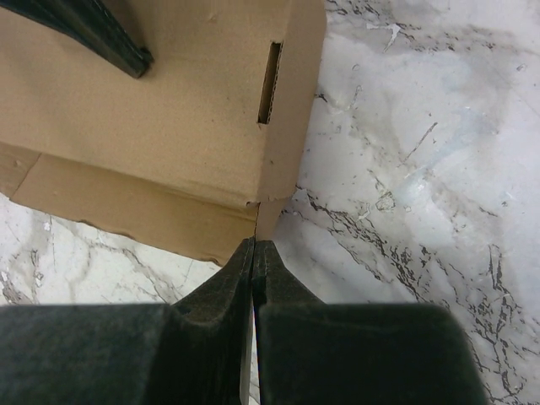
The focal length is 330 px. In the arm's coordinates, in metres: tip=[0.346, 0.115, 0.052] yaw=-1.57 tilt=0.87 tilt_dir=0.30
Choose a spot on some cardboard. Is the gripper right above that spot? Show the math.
Cardboard: at (177, 159)
Going straight down, the gripper lands at: (280, 233)
Error right in the picture ≈ -0.027 m
Error up in the picture ≈ 0.037 m
Picture right, in the arm's axes = (cos(yaw), sin(yaw)) = (cos(-1.57), sin(-1.57)) = (0.001, -1.000)
Picture up, in the arm's axes = (-sin(yaw), cos(yaw)) = (1.000, 0.001)
Move = error right * picture right + error up * picture up = -0.027 * (0.001, -1.000) + 0.037 * (1.000, 0.001) = (0.037, 0.027) m
New position = tip + move = (0.346, 0.115) + (0.037, 0.027) = (0.383, 0.142) m
Distance to move = sqrt(0.037^2 + 0.027^2) = 0.046 m
Lined up (within 0.02 m)? 0.046 >= 0.02, so no
